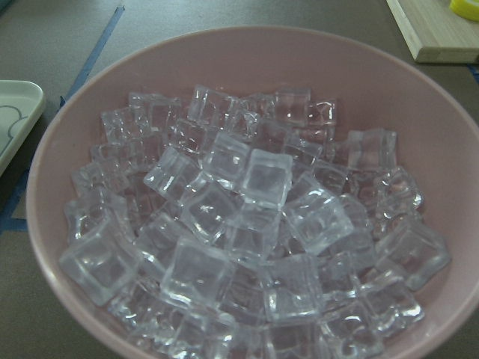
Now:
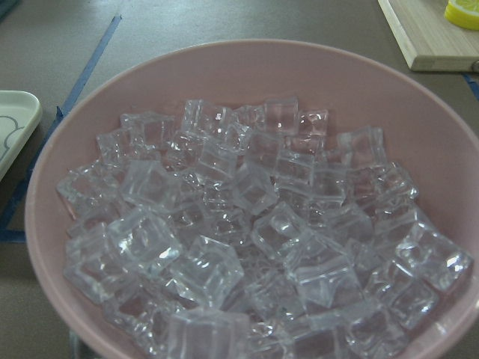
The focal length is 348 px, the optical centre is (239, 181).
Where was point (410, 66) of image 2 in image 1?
[415, 58]
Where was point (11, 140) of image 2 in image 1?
[15, 129]
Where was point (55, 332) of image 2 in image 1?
[60, 319]
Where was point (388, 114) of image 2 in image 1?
[397, 100]
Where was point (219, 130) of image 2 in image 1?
[226, 117]
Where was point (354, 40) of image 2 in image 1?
[359, 32]
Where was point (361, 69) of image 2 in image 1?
[370, 55]
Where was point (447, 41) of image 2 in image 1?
[453, 33]
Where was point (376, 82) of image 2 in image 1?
[385, 69]
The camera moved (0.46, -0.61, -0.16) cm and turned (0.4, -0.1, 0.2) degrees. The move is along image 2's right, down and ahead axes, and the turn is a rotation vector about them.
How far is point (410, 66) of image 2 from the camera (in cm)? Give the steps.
Match in image 1: (415, 58)
Lens distortion: small
With the camera's turn undone = (415, 58) rotated by (-0.4, 0.1, -0.2) degrees = (415, 60)
Disparity in y = 60 - 66 = -6 px, too small to triangulate
Depth by eye ≈ 36.4 cm
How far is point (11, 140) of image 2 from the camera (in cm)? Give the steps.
Match in image 1: (15, 129)
Lens distortion: small
With the camera's turn undone = (15, 129) rotated by (-0.4, 0.1, -0.2) degrees = (16, 132)
Disparity in y = 132 - 140 = -8 px, too small to triangulate
Depth by eye ≈ 30.1 cm
